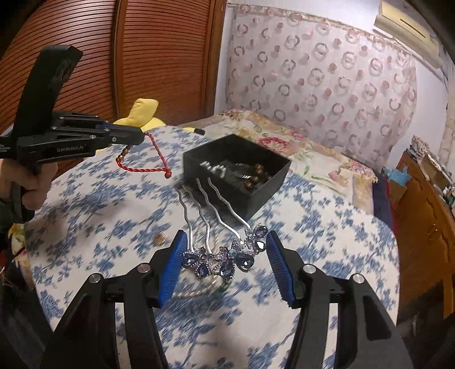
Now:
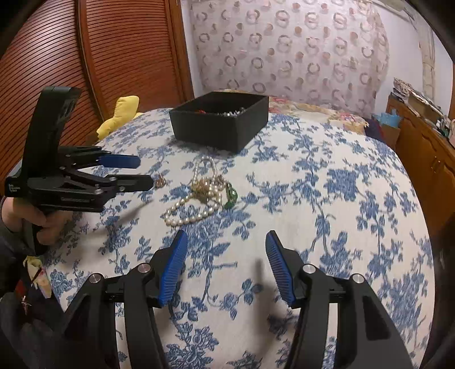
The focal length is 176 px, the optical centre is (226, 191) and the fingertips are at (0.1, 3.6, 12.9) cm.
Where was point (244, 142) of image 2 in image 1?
[253, 211]
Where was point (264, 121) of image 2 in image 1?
[279, 186]
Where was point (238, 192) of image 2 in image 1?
[234, 277]
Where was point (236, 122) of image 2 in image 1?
[251, 200]
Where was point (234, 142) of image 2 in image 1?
[243, 213]
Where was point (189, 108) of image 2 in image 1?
[205, 151]
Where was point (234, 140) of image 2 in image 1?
[243, 211]
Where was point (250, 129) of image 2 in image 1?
[262, 200]
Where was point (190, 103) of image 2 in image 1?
[206, 146]
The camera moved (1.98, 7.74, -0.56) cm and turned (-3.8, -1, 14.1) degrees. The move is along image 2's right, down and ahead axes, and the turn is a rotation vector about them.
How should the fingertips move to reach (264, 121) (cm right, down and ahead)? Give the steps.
Same point in image 1: (279, 186)
Lens distortion: too large to triangulate
Estimated depth ≈ 29.6 cm
Right of the camera ≈ 6.9 cm
Down from the camera ≈ -12.7 cm
Offset = (right, down, depth) - fingertips = (6.9, -12.7, 29.6) - (0.1, 3.6, 12.9) = (6.8, -16.3, 16.7) cm
Between the fingers? no
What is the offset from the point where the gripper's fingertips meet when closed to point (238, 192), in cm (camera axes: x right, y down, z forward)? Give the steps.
Same point in image 1: (234, 277)
Lens distortion: too large to triangulate
Estimated depth ≈ 19.5 cm
Right of the camera = (x - centre x) · depth / focal length = (238 - 226) · 19.5 / 176 = 1.3 cm
Down from the camera = (y - centre y) · depth / focal length = (192 - 191) · 19.5 / 176 = 0.1 cm
Offset = (right, down, depth) - fingertips = (1.3, 0.1, 19.5) - (0.1, 3.6, 12.9) = (1.2, -3.5, 6.6) cm
Between the fingers? no
